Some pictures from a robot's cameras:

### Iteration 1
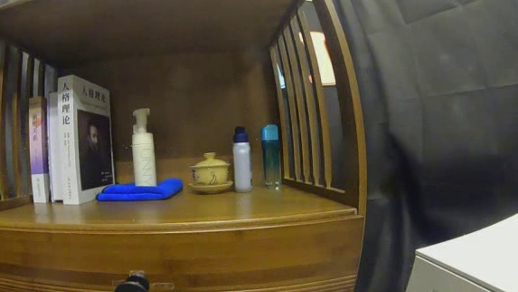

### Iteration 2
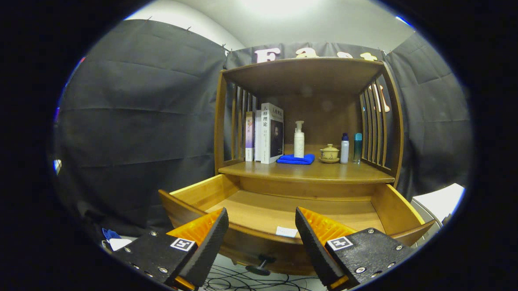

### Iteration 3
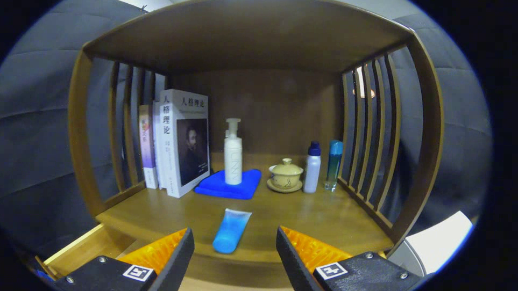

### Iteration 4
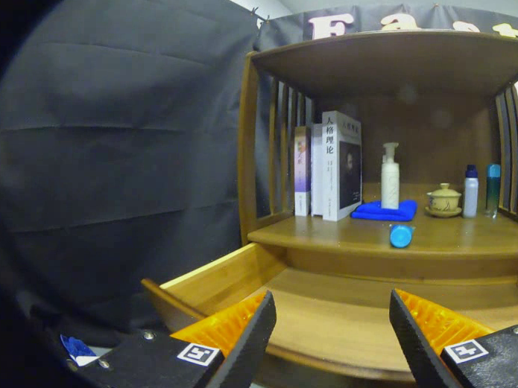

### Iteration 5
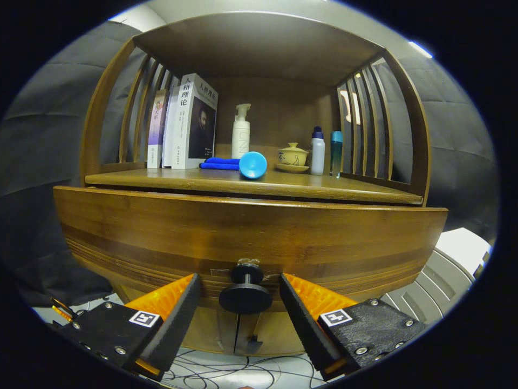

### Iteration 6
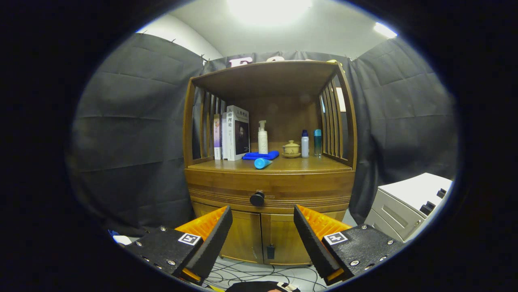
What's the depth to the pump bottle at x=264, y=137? It's 60.7 cm away.
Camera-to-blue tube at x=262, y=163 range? Depth: 37.3 cm.
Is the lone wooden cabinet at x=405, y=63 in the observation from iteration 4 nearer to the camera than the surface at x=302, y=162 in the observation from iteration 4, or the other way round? The lone wooden cabinet at x=405, y=63 in the observation from iteration 4 is nearer.
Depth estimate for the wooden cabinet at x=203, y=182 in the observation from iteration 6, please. Its depth is about 39.1 cm.
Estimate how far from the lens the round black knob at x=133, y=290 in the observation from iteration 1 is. 24.8 cm or so.
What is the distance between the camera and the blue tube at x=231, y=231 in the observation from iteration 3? Roughly 21.2 cm.
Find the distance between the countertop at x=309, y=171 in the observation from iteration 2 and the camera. About 41.1 cm from the camera.
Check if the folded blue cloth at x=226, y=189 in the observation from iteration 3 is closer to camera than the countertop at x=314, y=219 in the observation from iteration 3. no
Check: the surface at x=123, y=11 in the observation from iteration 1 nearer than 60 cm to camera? yes
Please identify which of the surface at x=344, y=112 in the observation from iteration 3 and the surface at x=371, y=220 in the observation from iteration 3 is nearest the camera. It's the surface at x=371, y=220 in the observation from iteration 3.
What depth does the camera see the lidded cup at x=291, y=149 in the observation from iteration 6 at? 56.4 cm or so.
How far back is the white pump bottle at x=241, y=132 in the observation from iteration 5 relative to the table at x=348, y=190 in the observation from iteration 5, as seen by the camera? By about 21.8 cm.
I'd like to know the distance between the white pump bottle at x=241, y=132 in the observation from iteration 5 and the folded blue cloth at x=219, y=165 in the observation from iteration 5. Approximately 11.9 cm.
